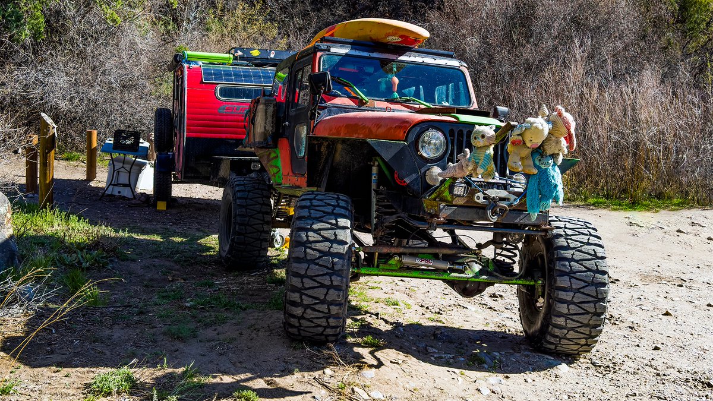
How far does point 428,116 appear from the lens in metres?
4.29

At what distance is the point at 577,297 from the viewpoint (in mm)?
4375

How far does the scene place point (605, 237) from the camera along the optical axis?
9602mm

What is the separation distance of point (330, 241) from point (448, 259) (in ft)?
3.43

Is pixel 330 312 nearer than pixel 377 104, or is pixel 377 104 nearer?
pixel 330 312

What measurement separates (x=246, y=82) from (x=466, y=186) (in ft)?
22.3

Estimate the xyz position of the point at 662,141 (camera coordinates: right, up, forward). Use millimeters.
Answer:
(5623, 1091, 11836)

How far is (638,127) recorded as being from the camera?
476 inches

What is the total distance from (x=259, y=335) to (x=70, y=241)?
3204 mm

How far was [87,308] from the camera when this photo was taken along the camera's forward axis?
509cm

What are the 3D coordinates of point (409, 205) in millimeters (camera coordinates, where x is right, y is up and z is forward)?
(373, -38, 4523)

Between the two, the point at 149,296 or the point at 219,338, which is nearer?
the point at 219,338

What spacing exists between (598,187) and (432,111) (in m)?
8.45

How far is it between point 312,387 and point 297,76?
10.5ft

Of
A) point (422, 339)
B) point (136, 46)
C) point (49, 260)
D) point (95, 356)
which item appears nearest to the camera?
point (95, 356)

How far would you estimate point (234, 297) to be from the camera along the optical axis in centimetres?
578

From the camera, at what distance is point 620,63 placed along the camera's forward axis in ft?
54.3

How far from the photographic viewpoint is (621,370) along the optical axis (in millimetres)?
4492

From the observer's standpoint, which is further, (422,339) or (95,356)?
(422,339)

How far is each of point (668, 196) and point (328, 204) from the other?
9.23 metres

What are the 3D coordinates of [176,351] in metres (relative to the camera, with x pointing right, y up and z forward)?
(-1.20, -1.00, 4.28)

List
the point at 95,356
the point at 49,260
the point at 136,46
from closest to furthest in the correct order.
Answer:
1. the point at 95,356
2. the point at 49,260
3. the point at 136,46

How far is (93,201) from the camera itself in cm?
1096
